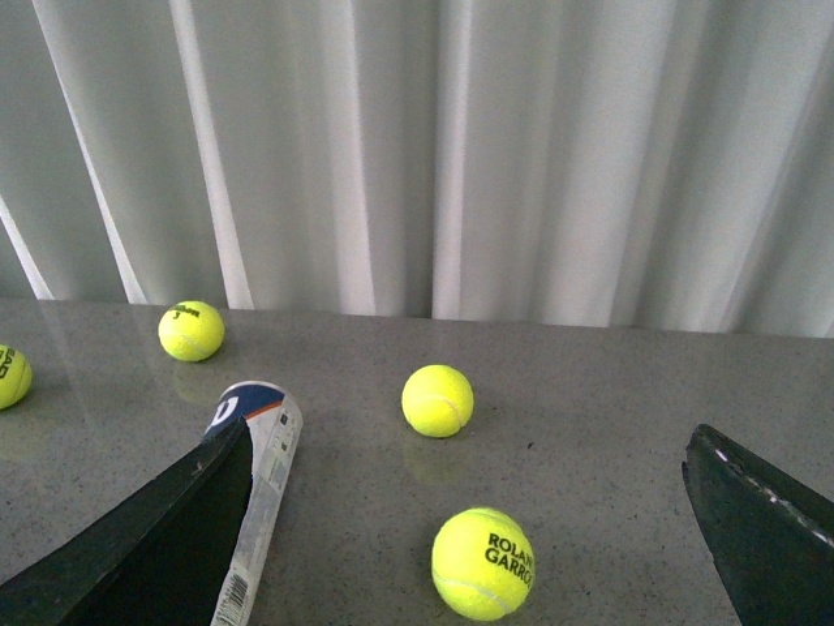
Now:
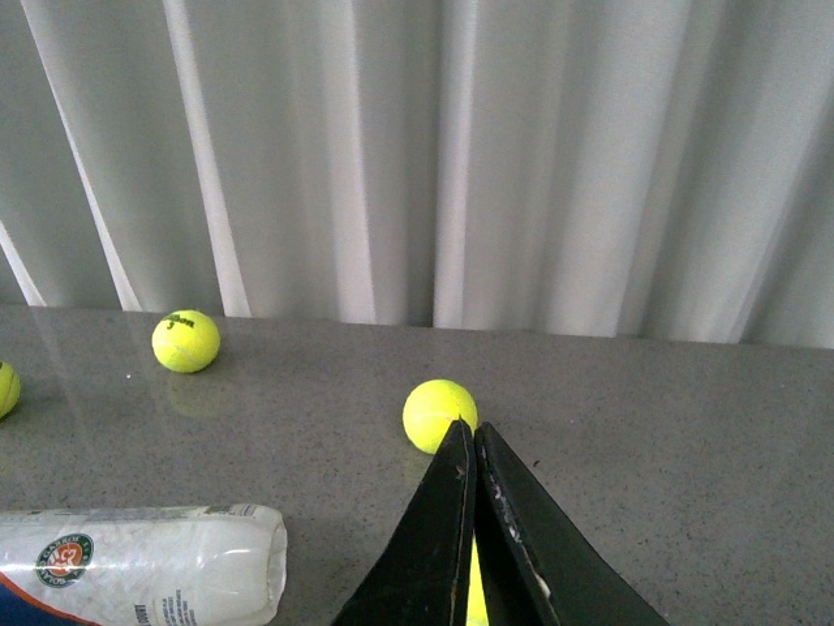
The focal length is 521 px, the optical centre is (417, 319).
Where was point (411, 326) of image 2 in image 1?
[409, 317]
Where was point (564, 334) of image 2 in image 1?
[559, 324]
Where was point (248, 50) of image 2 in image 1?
[251, 48]
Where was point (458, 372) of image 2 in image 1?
[455, 360]
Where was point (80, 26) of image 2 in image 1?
[89, 26]
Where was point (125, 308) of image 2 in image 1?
[132, 301]
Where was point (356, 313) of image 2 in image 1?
[356, 305]
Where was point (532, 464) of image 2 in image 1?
[526, 446]
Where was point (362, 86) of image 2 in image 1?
[362, 83]
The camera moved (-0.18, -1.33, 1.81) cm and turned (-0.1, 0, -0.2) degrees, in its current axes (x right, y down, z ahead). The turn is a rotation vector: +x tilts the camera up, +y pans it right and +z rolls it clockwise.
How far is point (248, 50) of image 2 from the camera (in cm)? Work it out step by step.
Match in image 1: (251, 48)
Lens distortion: small
Without the rotation = (251, 48) rotated by (0.1, 0, 0.2) degrees = (252, 46)
Parallax in x = 252 - 248 = 4 px, too small to triangulate
Depth ~ 53.4 cm
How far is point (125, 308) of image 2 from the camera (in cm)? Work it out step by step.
Match in image 1: (132, 301)
Lens distortion: small
Without the rotation = (132, 301) rotated by (0.1, 0, 0.2) degrees = (132, 299)
Parallax in y = 299 - 308 = -9 px, too small to triangulate
Depth ~ 71.8 cm
